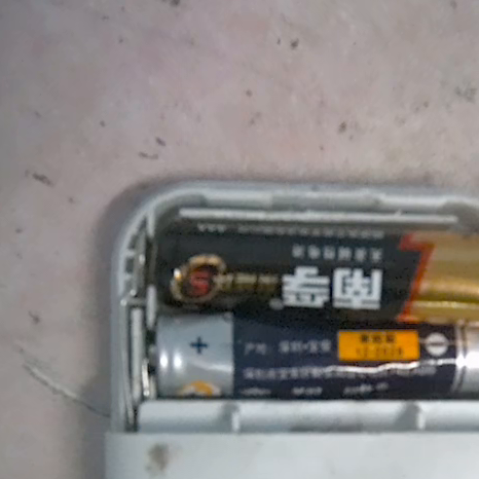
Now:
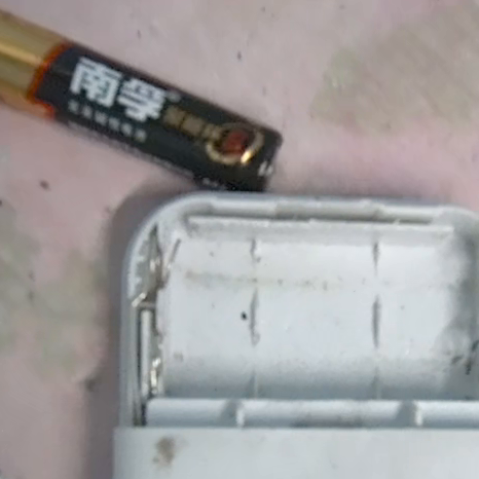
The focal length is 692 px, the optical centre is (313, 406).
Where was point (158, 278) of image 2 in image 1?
moved
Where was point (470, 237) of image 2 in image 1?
moved
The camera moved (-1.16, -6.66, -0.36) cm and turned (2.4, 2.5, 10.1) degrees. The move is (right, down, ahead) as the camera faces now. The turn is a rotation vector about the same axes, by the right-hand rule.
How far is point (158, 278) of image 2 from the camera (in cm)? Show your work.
In image 1: it moved, so can't triangulate
Depth by eye ≈ 9.8 cm
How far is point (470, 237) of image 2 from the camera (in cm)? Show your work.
In image 1: it moved, so can't triangulate
Depth by eye ≈ 10.4 cm
